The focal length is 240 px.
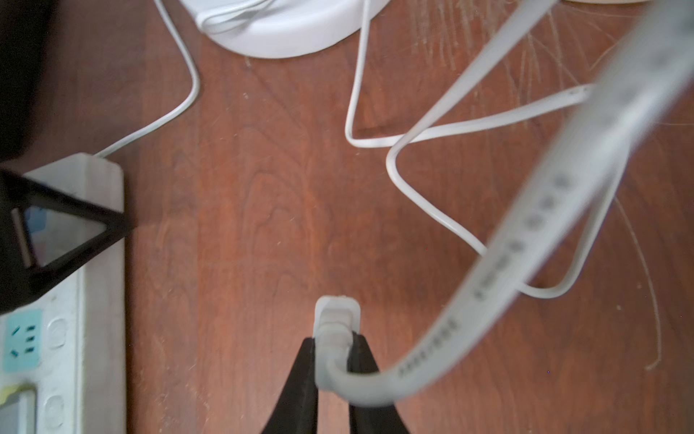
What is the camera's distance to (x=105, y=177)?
0.185 metres

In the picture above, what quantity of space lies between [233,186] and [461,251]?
16.7cm

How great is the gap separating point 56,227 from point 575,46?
366 millimetres

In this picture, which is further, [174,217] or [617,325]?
[174,217]

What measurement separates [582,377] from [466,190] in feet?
0.370

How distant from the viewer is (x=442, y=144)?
0.165m

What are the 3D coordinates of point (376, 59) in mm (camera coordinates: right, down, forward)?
(29, -110, 184)

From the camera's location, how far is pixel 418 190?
0.163m

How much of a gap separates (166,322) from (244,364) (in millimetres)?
67

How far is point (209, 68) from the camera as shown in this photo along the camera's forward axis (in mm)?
208

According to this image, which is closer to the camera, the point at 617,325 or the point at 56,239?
the point at 617,325

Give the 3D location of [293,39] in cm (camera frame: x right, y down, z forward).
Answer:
(-3.3, -12.1, 17.9)

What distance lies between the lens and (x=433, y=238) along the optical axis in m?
0.156

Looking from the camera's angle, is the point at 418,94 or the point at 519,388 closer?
the point at 519,388

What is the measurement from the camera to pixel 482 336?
143 mm

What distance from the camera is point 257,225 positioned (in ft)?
0.584

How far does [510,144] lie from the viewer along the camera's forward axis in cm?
15.8
